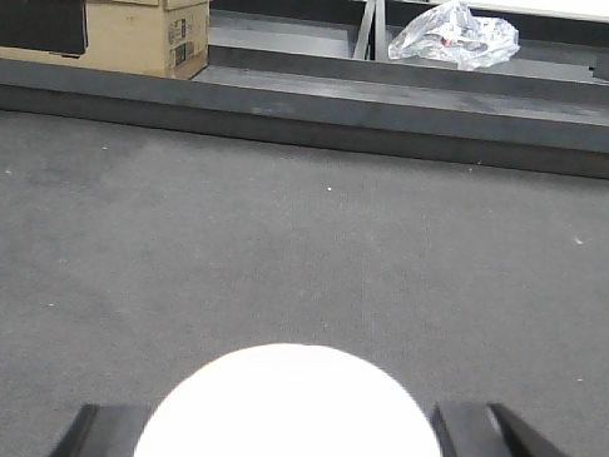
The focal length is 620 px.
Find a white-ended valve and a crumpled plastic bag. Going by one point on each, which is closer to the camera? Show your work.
White-ended valve: pixel (267, 401), depth ≈ 11.2 cm
Crumpled plastic bag: pixel (454, 33), depth ≈ 146.7 cm
Comparison: 11.2 < 146.7
Closer to the camera: white-ended valve
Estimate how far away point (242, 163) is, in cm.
85.7
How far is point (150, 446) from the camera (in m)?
0.10
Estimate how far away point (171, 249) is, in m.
0.69
